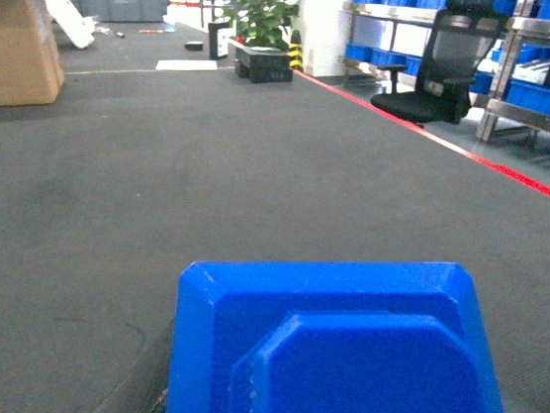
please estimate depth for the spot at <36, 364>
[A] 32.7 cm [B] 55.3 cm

A

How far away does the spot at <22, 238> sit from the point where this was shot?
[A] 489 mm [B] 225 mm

A

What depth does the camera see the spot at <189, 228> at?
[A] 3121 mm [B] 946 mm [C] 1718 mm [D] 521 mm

D

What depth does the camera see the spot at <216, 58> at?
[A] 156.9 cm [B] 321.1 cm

A

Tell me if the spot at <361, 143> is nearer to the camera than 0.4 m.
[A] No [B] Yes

A

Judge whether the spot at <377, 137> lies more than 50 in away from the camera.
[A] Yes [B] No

B

